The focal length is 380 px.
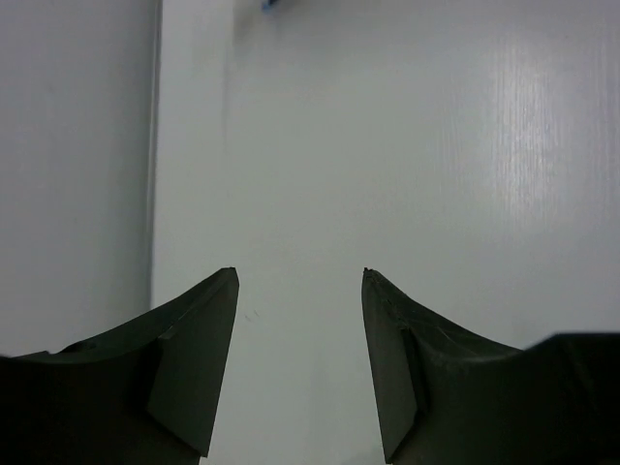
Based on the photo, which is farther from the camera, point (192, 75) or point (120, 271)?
point (120, 271)

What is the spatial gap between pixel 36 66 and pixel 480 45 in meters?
0.614

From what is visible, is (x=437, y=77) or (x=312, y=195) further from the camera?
(x=312, y=195)

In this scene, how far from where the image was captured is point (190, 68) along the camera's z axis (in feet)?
1.991

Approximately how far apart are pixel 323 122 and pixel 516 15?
0.690ft

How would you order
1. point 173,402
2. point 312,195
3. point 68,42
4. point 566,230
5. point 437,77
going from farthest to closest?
1. point 68,42
2. point 312,195
3. point 437,77
4. point 566,230
5. point 173,402

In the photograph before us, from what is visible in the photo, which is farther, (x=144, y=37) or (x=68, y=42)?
(x=144, y=37)

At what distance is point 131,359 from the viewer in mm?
68

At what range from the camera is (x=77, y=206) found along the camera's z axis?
59.6 cm

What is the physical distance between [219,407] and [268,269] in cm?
21.0

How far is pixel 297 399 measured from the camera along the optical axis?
1.440 feet

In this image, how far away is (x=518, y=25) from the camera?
323 mm

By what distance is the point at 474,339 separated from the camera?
0.267 ft

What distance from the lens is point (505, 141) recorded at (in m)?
0.324

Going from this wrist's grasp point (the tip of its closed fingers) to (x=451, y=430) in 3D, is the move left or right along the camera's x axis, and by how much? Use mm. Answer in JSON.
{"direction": "right", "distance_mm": 29}

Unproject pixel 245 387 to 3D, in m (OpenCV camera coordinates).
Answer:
(-0.088, 0.201, 0.490)

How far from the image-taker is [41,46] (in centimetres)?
56.8

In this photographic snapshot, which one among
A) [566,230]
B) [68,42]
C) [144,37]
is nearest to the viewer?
[566,230]

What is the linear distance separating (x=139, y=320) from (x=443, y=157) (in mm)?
322

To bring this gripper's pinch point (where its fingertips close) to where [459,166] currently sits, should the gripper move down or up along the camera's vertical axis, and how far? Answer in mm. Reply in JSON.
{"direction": "up", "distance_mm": 79}

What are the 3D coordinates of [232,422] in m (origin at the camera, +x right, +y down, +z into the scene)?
(-0.107, 0.251, 0.499)

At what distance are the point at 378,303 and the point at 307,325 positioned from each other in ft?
1.094

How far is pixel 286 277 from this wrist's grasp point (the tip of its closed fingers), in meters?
0.314

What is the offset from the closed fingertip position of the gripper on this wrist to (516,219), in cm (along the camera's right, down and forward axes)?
(17.6, -3.0, 16.6)

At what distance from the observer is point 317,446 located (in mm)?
418

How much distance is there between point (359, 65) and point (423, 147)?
0.126 m

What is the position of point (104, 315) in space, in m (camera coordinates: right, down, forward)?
(-0.345, 0.136, 0.620)
